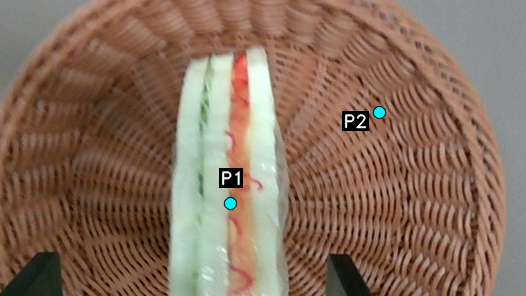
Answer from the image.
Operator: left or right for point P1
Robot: Right, that's it.
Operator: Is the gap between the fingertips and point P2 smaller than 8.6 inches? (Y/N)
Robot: Y
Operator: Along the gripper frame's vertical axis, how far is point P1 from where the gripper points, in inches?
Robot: Nudge it 0.3 inches up.
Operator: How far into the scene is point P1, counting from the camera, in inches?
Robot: Maybe 7.9 inches.
